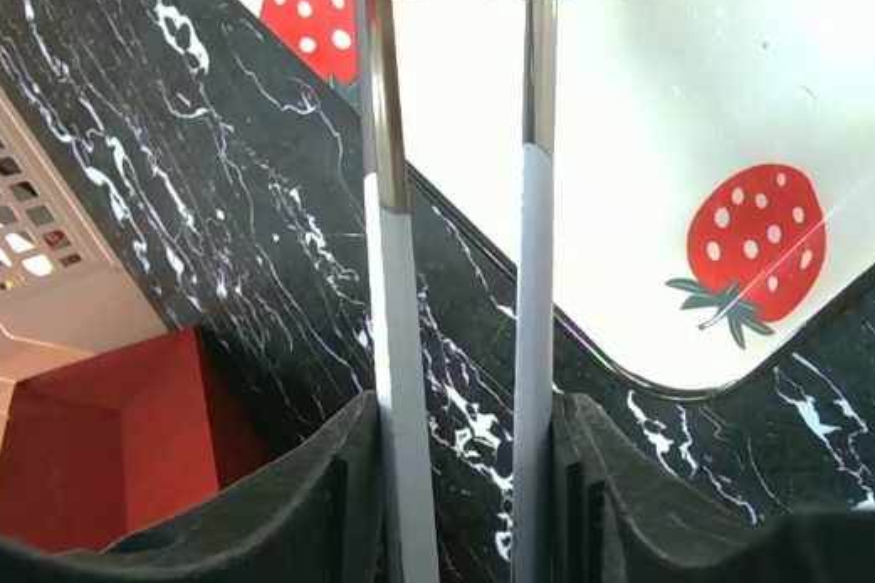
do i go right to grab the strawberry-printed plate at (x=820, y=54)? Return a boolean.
True
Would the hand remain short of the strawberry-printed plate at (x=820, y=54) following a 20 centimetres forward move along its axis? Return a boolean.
False
